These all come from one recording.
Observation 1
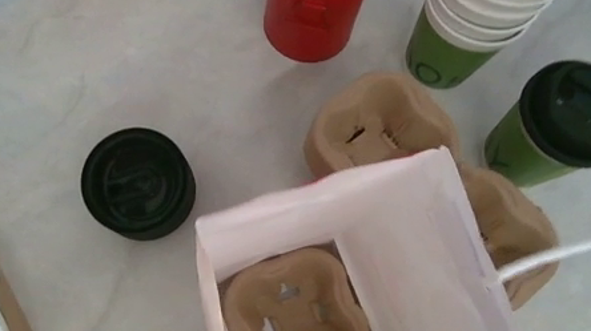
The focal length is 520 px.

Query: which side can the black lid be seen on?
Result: Left
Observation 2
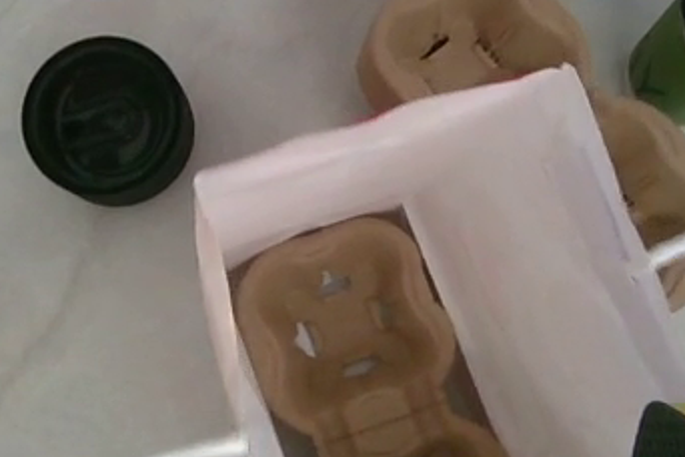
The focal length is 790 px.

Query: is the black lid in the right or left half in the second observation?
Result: Left
